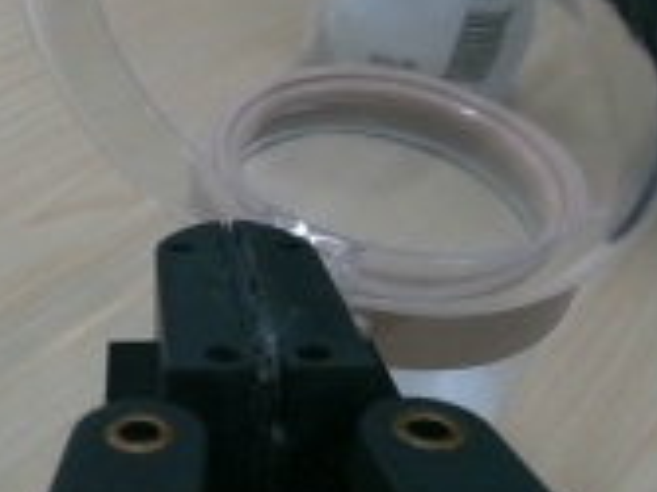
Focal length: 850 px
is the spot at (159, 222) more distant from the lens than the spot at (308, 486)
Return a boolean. true
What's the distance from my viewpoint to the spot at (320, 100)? 186 millimeters
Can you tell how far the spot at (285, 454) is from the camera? 83 millimeters
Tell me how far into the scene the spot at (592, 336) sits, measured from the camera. 289 millimeters
